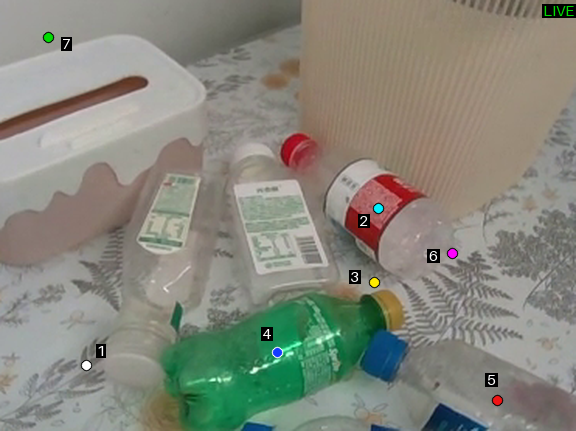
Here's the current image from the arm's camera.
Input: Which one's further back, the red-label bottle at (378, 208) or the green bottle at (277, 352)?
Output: That would be the red-label bottle.
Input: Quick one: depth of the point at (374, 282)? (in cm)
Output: The point at (374, 282) sits about 47.8 centimetres away.
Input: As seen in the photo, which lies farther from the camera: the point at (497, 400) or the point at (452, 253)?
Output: The point at (452, 253) lies farther out.
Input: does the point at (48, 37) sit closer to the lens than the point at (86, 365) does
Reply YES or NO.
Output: NO
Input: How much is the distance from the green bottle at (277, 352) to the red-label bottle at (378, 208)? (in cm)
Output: The distance is about 14.3 centimetres.
